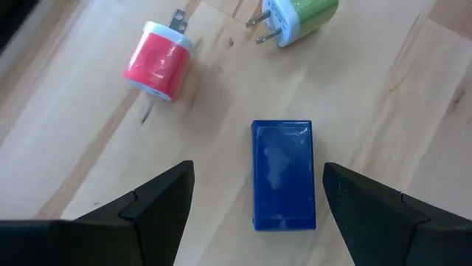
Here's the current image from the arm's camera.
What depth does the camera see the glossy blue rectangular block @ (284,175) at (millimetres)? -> 127 millimetres
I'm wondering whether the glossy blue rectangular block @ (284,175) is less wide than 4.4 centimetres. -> yes
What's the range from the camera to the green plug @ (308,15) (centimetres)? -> 13.4 centimetres
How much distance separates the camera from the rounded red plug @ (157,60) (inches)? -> 4.9 inches
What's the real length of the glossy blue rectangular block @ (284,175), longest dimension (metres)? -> 0.058 metres
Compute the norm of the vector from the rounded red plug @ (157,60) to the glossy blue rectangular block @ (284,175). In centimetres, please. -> 9.1 centimetres
